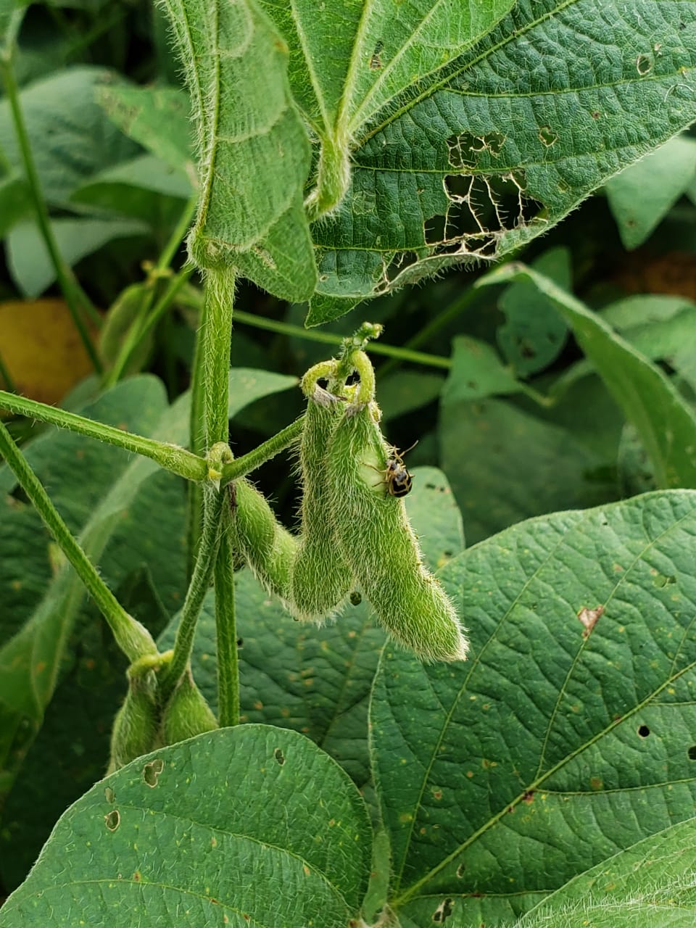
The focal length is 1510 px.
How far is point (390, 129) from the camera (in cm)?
24.6
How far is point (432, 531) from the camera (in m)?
0.32
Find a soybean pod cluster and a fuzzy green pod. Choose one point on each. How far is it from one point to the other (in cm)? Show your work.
Soybean pod cluster: pixel (350, 520), depth ≈ 23.4 cm
Fuzzy green pod: pixel (385, 543), depth ≈ 23.5 cm
Offset across the image ≈ 0.7 cm
Depth offset = 23.5 - 23.4 = 0.1 cm
Distance = √(offset across the image² + depth offset²) = √(0.7² + 0.1²) = 0.7 cm
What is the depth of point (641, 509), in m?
0.28
